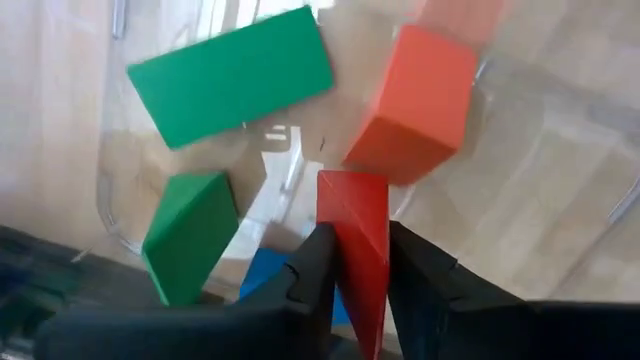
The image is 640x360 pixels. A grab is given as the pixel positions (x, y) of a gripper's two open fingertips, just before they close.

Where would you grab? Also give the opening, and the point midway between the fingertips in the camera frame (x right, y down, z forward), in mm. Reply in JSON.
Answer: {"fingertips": [[138, 191], [243, 270]], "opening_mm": 50, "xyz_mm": [-50, 19, 126]}

